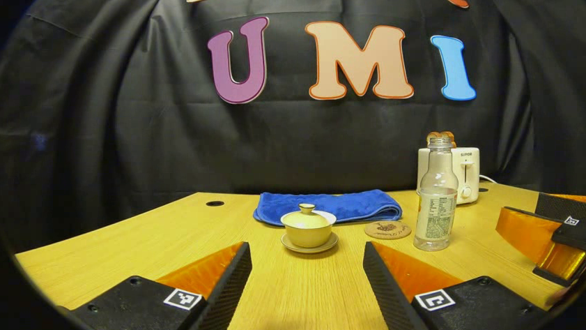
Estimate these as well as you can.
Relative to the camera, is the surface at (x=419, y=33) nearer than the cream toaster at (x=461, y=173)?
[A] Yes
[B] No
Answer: [B]
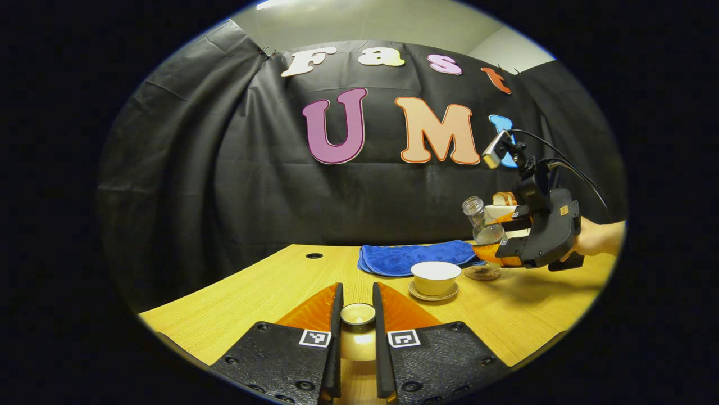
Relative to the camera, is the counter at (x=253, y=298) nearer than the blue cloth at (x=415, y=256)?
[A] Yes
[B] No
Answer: [A]
